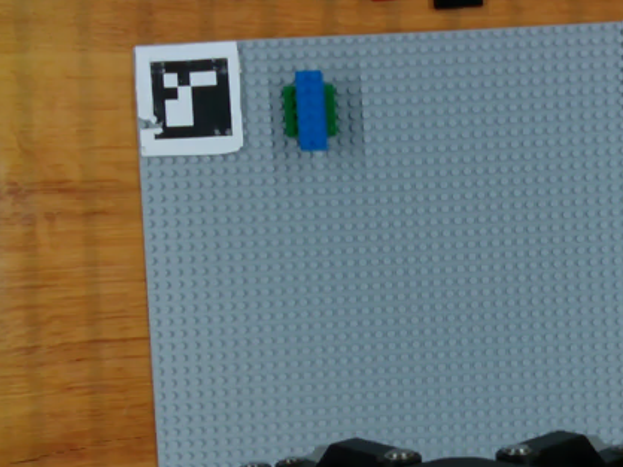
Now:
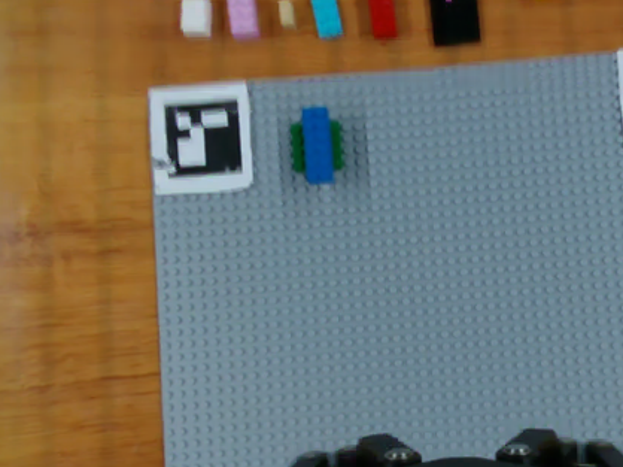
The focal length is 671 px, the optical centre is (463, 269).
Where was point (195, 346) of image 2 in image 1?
[186, 312]
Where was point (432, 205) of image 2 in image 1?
[429, 175]
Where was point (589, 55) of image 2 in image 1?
[594, 25]
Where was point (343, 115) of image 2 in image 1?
[337, 78]
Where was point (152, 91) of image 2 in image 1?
[138, 47]
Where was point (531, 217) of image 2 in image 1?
[528, 190]
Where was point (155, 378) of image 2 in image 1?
[145, 342]
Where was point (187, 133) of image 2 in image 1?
[174, 92]
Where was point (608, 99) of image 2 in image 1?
[613, 71]
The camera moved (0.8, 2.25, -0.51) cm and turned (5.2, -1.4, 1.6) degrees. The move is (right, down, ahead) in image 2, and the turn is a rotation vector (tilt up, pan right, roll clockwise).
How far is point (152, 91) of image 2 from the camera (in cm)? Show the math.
Same point in image 1: (138, 47)
Lens distortion: small
Without the rotation = (138, 47) rotated by (-5.2, 1.4, -1.6) degrees = (161, 123)
Shift in y = 123 − 91 = 32 px
Pixels from centre = 123 − 269 = -146 px
Depth = (focal length × move down − pixels from centre × move ahead) / shift = (671 × 2.25 − (-146) × (-0.51)) / 32 = (1509.75 − 74.46) / 32 = 1435.29 / 32 = 44.9 cm
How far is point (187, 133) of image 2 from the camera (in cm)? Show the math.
Same point in image 1: (174, 92)
Lens distortion: small
Without the rotation = (174, 92) rotated by (-5.2, 1.4, -1.6) degrees = (195, 165)
Shift in y = 165 − 133 = 32 px
Pixels from centre = 165 − 269 = -104 px
Depth = (focal length × move down − pixels from centre × move ahead) / shift = (671 × 2.25 − (-104) × (-0.51)) / 32 = (1509.75 − 53.04) / 32 = 1456.71 / 32 = 45.5 cm
